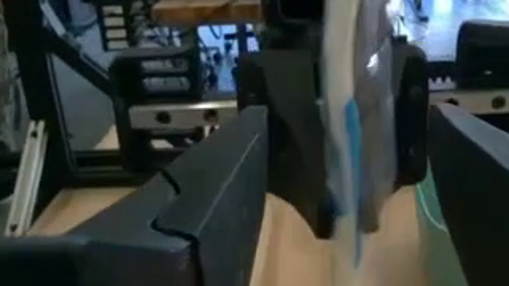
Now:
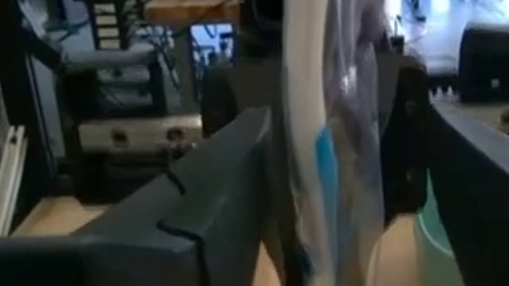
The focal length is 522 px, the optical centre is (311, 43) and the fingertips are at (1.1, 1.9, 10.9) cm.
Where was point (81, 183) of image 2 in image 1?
[126, 161]
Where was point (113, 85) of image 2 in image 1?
[156, 73]
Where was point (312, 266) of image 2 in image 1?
[340, 211]
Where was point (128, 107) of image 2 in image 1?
[166, 93]
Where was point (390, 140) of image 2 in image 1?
[398, 118]
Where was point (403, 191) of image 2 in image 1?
[407, 161]
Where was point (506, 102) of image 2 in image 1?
[497, 89]
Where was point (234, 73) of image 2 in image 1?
[263, 62]
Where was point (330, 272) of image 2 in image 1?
[352, 220]
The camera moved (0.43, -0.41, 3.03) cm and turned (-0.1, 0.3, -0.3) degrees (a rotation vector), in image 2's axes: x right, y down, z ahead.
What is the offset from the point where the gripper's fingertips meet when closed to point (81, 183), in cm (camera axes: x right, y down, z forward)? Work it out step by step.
In image 1: (126, 161)
Lens distortion: small
With the camera's turn undone = (126, 161) rotated by (0.1, -0.3, 0.3) degrees = (122, 159)
Shift in x = 122 - 81 = 41 px
Pixels from centre = 122 - 311 = -189 px
Depth = (focal length * move right - pixels from centre * move ahead) / shift = (522 * 0.43 - (-189) * 3.03) / 41 = (224.46 - (-572.67)) / 41 = 797.13 / 41 = 19.4 cm
Right of the camera = (x - centre x) * depth / focal length = (81 - 311) * 19.4 / 522 = -8.5 cm
Down from the camera = (y - centre y) * depth / focal length = (183 - 43) * 19.4 / 522 = 5.2 cm
From the fingertips = (right, down, depth) - fingertips = (-8.5, 5.2, 19.4) - (1.1, 1.9, 10.9) = (-9.6, 3.3, 8.5) cm
Between the fingers? no
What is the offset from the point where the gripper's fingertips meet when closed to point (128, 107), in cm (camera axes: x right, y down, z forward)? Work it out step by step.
In image 1: (166, 93)
Lens distortion: small
With the camera's turn undone = (166, 93) rotated by (0.1, -0.3, 0.3) degrees = (163, 91)
Shift in x = 163 - 128 = 35 px
Pixels from centre = 163 - 311 = -148 px
Depth = (focal length * move right - pixels from centre * move ahead) / shift = (522 * 0.43 - (-148) * 3.03) / 35 = (224.46 - (-448.44)) / 35 = 672.9 / 35 = 19.2 cm
Right of the camera = (x - centre x) * depth / focal length = (128 - 311) * 19.2 / 522 = -6.7 cm
Down from the camera = (y - centre y) * depth / focal length = (107 - 43) * 19.2 / 522 = 2.4 cm
From the fingertips = (right, down, depth) - fingertips = (-6.7, 2.4, 19.2) - (1.1, 1.9, 10.9) = (-7.8, 0.5, 8.3) cm
Between the fingers? no
